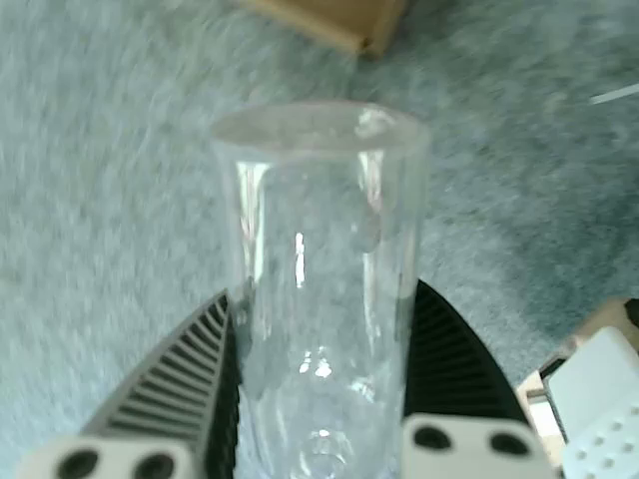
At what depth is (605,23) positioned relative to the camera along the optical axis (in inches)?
7.23

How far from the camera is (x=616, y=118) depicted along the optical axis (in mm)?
194

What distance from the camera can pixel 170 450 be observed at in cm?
8.3

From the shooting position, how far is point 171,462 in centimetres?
8.3

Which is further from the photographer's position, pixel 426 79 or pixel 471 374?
pixel 426 79

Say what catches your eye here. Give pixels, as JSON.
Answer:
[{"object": "topless bottle", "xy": [320, 199]}]

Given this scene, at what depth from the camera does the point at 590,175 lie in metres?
0.204

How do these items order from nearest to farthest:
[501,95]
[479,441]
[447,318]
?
[479,441] < [447,318] < [501,95]

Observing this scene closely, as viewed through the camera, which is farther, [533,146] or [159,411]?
[533,146]

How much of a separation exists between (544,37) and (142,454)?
0.206m

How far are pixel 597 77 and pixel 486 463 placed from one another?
0.178 meters

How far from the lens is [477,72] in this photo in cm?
19.7

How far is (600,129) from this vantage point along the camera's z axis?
197mm

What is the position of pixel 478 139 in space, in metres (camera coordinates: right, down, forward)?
(0.075, -0.045, 0.206)

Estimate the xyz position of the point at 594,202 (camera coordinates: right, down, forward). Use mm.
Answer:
(128, -16, 208)

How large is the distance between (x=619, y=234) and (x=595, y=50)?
83 millimetres

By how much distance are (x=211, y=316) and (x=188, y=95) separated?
0.130 meters

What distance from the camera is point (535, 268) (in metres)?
0.223
